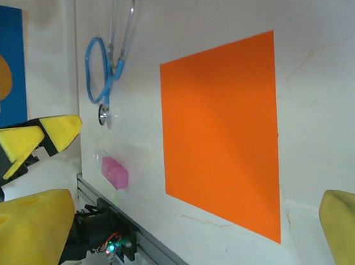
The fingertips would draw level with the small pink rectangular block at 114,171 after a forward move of 31.8 centimetres.
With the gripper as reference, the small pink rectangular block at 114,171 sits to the left.
